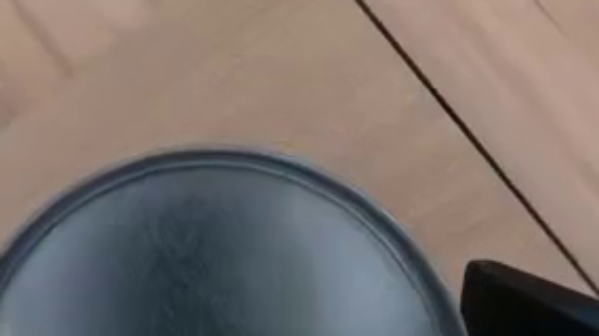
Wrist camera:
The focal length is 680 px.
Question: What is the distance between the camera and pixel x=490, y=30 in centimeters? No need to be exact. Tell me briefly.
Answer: About 26 centimetres.

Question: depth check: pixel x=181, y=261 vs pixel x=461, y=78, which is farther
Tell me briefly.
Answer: Probably pixel x=461, y=78.

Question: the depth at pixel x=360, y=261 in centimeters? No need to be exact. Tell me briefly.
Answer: 9 centimetres.

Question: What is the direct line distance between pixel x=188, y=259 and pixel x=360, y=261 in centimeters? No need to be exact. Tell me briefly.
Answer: Around 2 centimetres.

